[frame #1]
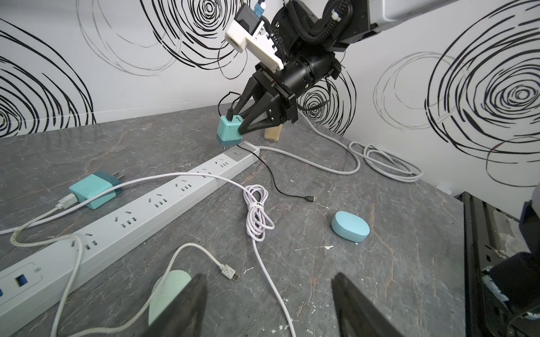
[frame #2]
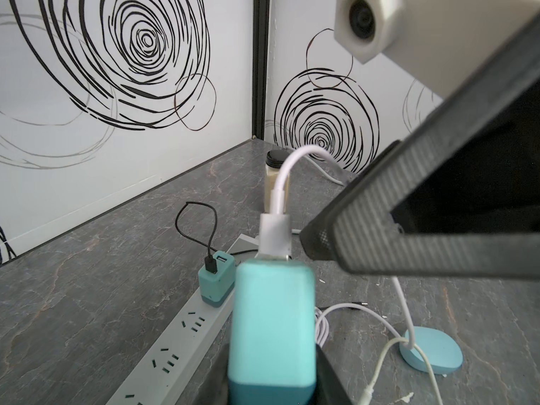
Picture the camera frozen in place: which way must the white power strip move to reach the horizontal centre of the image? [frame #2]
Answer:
Right.
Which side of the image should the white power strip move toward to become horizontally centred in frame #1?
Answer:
Right.
